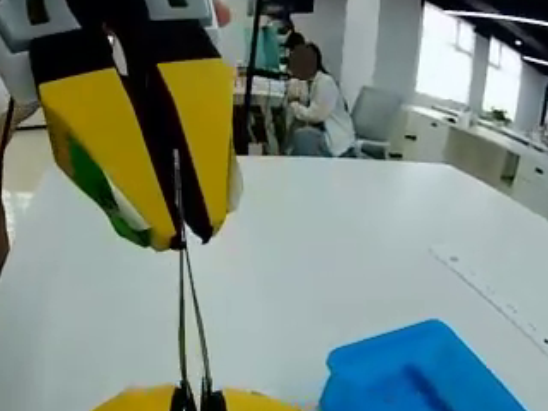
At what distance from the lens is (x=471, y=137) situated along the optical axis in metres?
2.90

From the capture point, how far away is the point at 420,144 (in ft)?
11.13

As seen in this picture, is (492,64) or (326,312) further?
(492,64)

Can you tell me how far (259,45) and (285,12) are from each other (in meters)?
0.25

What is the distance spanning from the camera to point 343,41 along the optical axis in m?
4.65

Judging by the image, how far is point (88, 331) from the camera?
0.871 ft

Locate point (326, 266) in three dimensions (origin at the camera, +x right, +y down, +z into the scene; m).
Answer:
(0.065, 0.073, 0.435)

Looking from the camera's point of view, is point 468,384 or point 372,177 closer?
point 468,384

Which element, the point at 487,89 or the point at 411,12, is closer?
the point at 411,12

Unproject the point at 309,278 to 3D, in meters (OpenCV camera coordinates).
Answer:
(0.041, 0.081, 0.404)

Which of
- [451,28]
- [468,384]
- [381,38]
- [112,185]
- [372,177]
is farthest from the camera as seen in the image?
[451,28]

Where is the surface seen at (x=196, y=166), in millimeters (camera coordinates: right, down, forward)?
(-17, -9, 80)

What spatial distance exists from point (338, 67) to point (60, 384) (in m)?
5.08

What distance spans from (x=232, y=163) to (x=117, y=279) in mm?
308

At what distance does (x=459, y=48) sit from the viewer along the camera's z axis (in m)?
4.97

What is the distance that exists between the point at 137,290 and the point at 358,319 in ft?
0.74

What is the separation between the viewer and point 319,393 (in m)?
0.26

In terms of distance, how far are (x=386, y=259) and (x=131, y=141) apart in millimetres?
446

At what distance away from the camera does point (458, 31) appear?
488.6 centimetres

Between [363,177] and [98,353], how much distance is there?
0.70m

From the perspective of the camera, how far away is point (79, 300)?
29.8 centimetres

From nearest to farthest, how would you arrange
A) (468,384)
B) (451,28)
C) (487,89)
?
(468,384)
(451,28)
(487,89)

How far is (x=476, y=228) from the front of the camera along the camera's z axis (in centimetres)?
64.1
